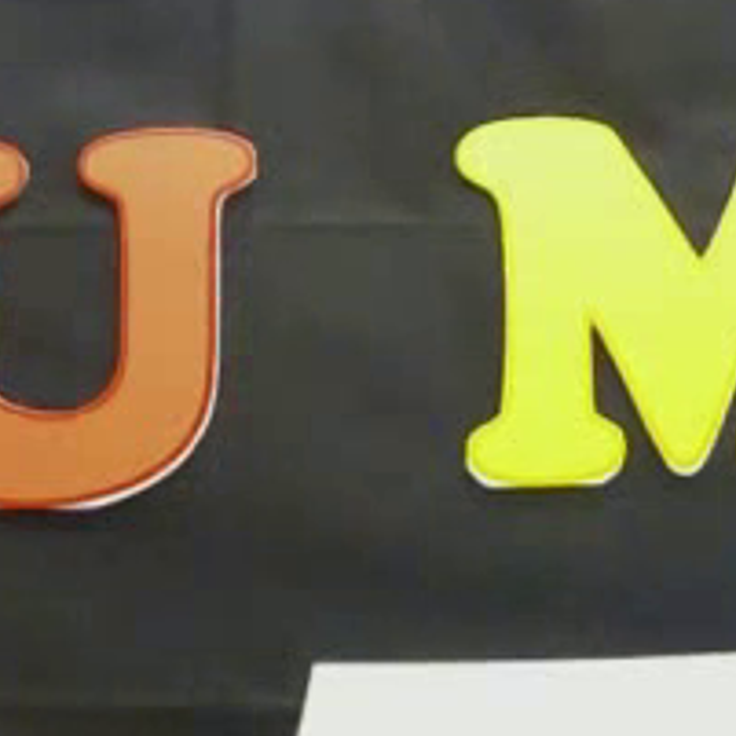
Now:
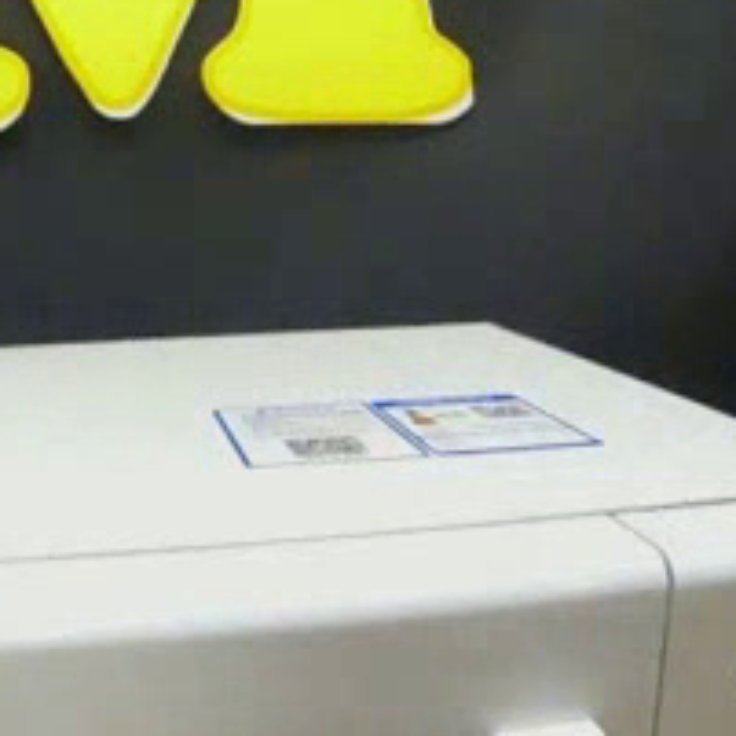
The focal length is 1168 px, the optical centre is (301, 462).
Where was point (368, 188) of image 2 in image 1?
out of view
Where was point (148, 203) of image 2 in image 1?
[694, 530]
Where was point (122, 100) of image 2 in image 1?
[687, 461]
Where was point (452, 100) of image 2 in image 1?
out of view
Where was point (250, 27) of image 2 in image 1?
out of view
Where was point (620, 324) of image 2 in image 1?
out of view
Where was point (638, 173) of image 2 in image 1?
out of view
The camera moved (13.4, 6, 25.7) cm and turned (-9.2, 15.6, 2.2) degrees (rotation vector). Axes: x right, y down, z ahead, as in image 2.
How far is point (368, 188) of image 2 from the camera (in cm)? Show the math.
Same point in image 1: out of view, so can't triangulate
Depth by eye ~ 57.9 cm
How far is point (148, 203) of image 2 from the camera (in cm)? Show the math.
Same point in image 1: (694, 530)
Lens distortion: too large to triangulate
Depth by eye ~ 55.8 cm
